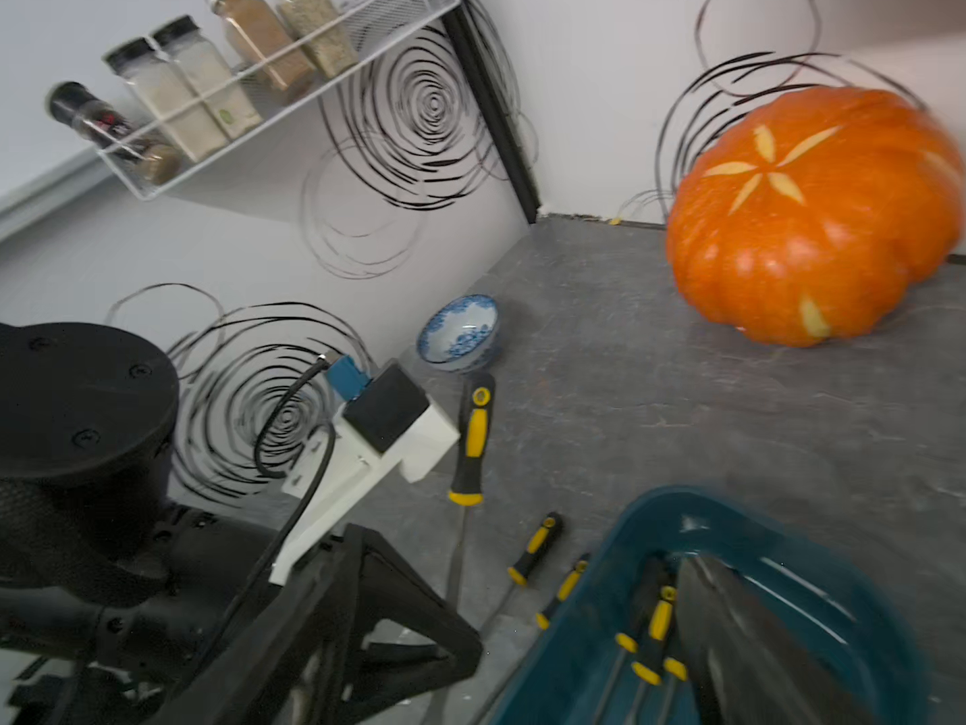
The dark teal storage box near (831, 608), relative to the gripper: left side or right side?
Right.
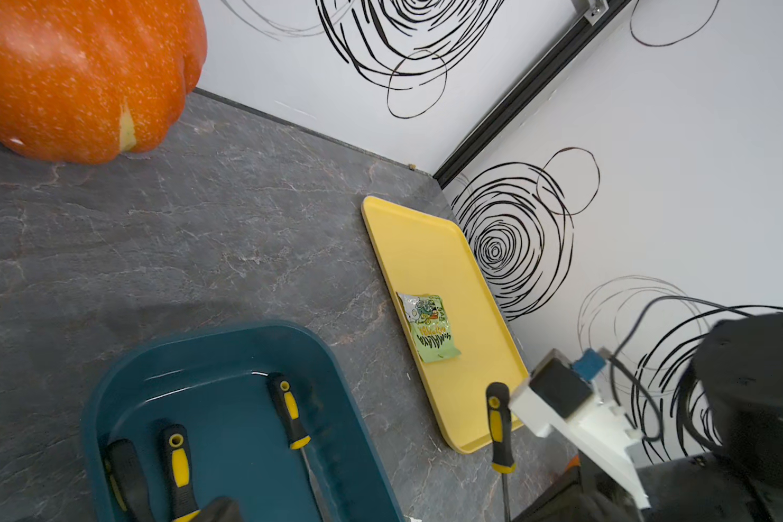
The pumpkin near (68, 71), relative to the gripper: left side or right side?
Left.
